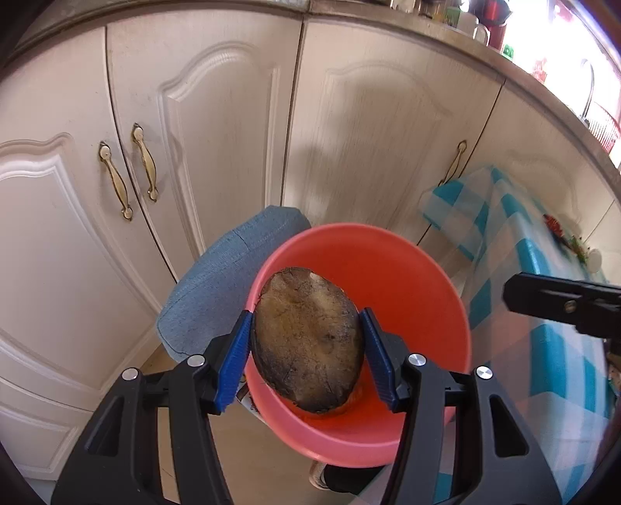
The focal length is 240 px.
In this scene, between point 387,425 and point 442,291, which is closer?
point 387,425

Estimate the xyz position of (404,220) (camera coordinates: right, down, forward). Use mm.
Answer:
(248, -84, 565)

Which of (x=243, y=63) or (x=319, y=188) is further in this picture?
(x=319, y=188)

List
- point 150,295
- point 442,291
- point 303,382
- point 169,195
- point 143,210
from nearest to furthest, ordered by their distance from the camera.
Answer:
point 303,382, point 442,291, point 143,210, point 169,195, point 150,295

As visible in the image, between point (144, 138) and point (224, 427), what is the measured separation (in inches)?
25.65

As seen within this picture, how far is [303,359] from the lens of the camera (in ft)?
0.315

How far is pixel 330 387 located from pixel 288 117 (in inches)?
23.44

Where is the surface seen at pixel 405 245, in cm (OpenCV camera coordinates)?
(10.8, -1.0, 24.7)

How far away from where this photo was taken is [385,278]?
0.922ft

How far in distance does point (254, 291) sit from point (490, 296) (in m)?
0.255

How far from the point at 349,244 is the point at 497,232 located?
0.211 metres

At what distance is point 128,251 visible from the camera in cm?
30.9

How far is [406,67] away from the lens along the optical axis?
0.323 m

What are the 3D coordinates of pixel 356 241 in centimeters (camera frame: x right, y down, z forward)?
(5.5, -1.3, 25.9)

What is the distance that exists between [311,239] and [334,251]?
0.136 feet

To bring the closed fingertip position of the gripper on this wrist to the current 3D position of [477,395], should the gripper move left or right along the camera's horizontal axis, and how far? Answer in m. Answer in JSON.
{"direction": "right", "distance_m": 0.054}

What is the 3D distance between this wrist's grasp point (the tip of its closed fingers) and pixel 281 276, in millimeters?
26

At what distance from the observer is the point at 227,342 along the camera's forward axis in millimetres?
89

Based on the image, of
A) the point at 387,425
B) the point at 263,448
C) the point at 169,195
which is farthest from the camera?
the point at 263,448

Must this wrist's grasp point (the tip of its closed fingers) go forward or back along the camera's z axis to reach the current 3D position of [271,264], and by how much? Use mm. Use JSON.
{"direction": "forward", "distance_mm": 69}

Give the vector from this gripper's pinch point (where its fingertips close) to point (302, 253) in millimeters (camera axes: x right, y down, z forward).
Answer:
(-5, -36, 106)

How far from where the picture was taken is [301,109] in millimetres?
501

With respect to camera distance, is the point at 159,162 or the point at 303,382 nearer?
the point at 303,382

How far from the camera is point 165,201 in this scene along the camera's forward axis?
34.1cm

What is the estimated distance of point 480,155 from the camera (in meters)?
0.357

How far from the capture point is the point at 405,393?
65 mm

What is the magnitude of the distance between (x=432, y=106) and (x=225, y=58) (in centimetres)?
38.6
